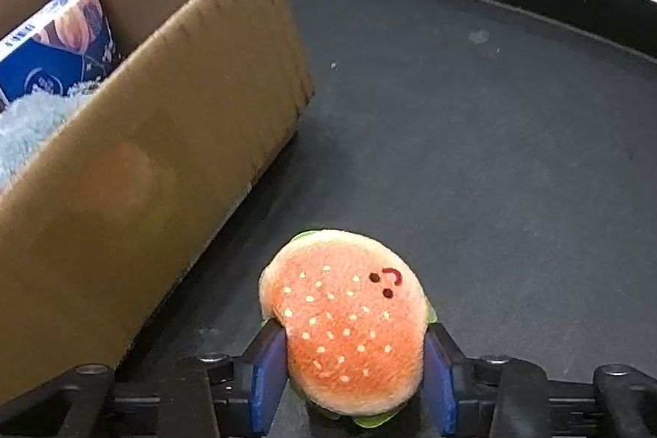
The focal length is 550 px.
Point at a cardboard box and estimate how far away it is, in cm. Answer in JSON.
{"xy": [82, 231], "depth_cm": 14.7}
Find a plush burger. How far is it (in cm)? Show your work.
Position in the image: (350, 327)
Opposite edges: (313, 230), (390, 415)
Span in the image = √((390 − 313)² + (415 − 230)²) = 200 px
Actual span ≈ 5.5 cm
Distance = focal length × actual span / span in the image = 550 × 5.5 / 200 = 15.1 cm
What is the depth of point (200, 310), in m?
0.21
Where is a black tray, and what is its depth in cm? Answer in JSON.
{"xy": [565, 157], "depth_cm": 23.2}
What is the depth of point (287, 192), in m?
0.23
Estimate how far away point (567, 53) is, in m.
0.27
